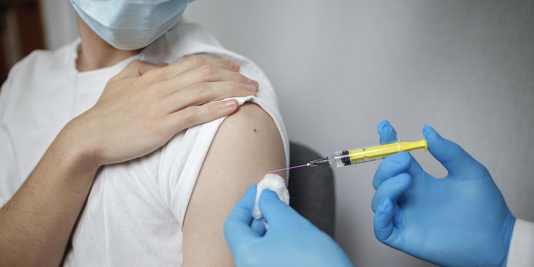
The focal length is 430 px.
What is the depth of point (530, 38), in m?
0.403
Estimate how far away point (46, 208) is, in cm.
35.2
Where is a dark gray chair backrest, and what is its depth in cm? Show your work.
Position in the image: (312, 189)
Opposite edges: (296, 143), (332, 236)
Span in the image = √((332 − 296)² + (236 − 143)²) = 100 px
Physical span ≈ 10.8 cm
Distance from the camera = focal length × physical span / span in the image = 430 × 10.8 / 100 = 46.4 cm
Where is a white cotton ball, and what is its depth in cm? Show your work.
Position in the image: (273, 186)
Opposite edges: (252, 216), (281, 177)
Span in the image = √((281 − 252)² + (216 − 177)²) = 49 px
Physical span ≈ 3.6 cm
Distance from the camera = focal length × physical span / span in the image = 430 × 3.6 / 49 = 31.6 cm
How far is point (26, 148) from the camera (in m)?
0.426
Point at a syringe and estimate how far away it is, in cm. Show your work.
Position in the image: (365, 154)
Opposite edges: (269, 171), (426, 142)
Span in the image = √((426 − 269)² + (171 − 142)²) = 160 px
Physical span ≈ 11.7 cm
Distance from the camera = focal length × physical span / span in the image = 430 × 11.7 / 160 = 31.4 cm
